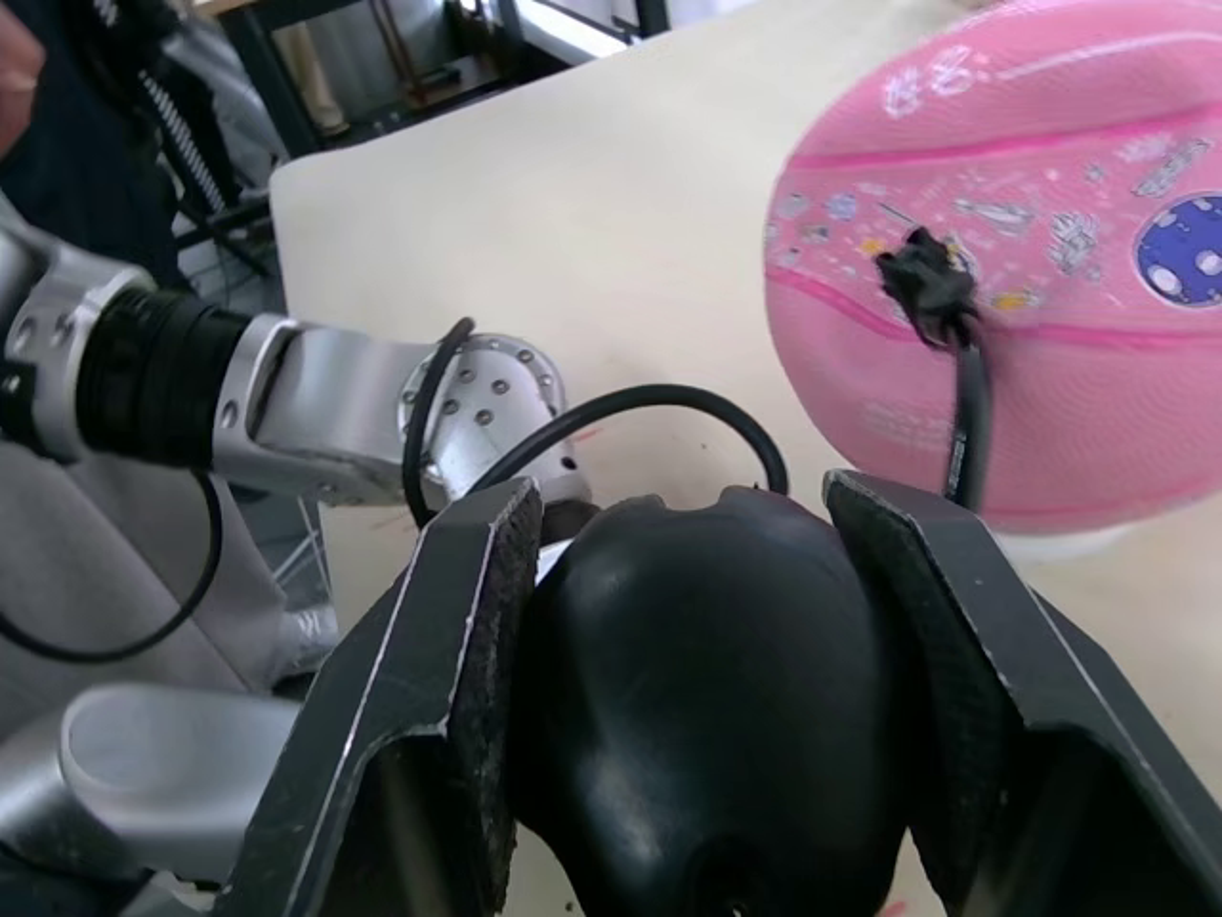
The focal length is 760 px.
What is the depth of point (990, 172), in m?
0.216
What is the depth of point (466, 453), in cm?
23.4
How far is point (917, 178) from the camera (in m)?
0.233
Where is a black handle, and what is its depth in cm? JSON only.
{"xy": [716, 707], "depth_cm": 6.6}
